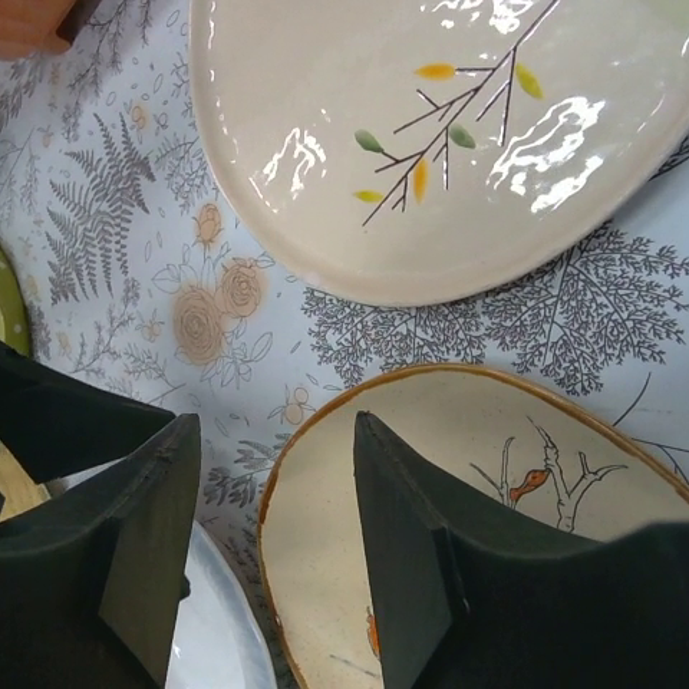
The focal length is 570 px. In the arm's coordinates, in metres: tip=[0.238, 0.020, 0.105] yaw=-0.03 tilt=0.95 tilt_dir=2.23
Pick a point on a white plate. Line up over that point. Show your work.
White plate: pixel (218, 645)
Where the gripper would land: (407, 377)
Offset right in the image ~ -0.125 m
Offset up in the image ~ -0.188 m
Image right, in the arm's axes = (cos(yaw), sin(yaw)) = (cos(-0.03), sin(-0.03)) = (1.000, -0.030)
Image up, in the arm's axes = (-sin(yaw), cos(yaw)) = (0.030, 1.000)
Move = offset right * image right + offset up * image up = -0.125 * (1.000, -0.030) + (-0.188) * (0.030, 1.000) = (-0.131, -0.184) m
Target = tip + move = (0.238, 0.020) + (-0.131, -0.184) = (0.107, -0.164) m
Length of the move = sqrt((-0.131)**2 + (-0.184)**2) = 0.226 m
Already lined up (within 0.02 m)? 0.226 >= 0.02, so no
